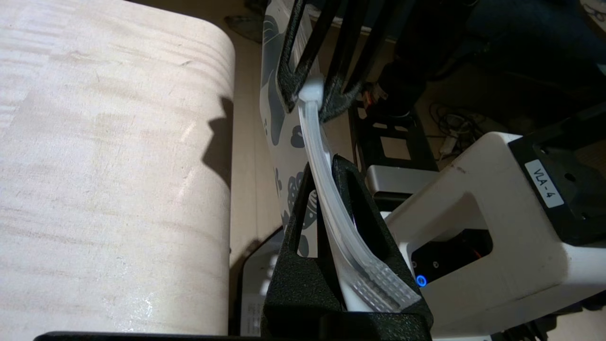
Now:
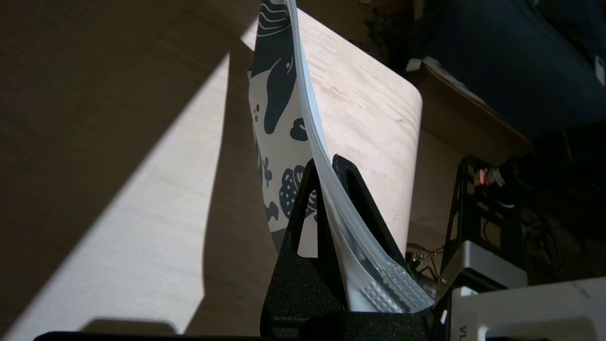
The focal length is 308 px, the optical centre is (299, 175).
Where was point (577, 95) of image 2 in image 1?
out of view
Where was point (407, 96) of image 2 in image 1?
[197, 34]
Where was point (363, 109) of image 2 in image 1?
[126, 64]
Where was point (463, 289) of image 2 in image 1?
[382, 214]
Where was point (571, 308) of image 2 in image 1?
[456, 190]
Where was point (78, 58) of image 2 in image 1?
out of view
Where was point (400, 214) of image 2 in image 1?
[196, 169]
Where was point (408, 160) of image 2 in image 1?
[203, 103]
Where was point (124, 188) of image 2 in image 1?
out of view
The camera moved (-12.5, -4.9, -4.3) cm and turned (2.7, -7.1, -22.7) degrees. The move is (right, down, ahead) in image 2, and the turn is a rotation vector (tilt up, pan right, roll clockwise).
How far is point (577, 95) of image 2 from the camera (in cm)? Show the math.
In image 1: out of view, so can't triangulate
Estimated depth ~ 113.5 cm
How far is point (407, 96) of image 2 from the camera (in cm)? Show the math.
In image 1: (197, 34)
Lens distortion: small
Without the rotation = (197, 34) rotated by (-2.7, 7.1, 22.7) degrees = (295, 34)
Shift in x = 295 - 407 = -112 px
Pixels from centre = 295 - 299 = -4 px
Depth = (focal length * move right - pixels from centre * move ahead) / shift = (308 * (-12.5) - (-4) * (-4.3)) / (-112) = (-3850 - 17.2) / (-112) = -3867.2 / (-112) = 34.5 cm
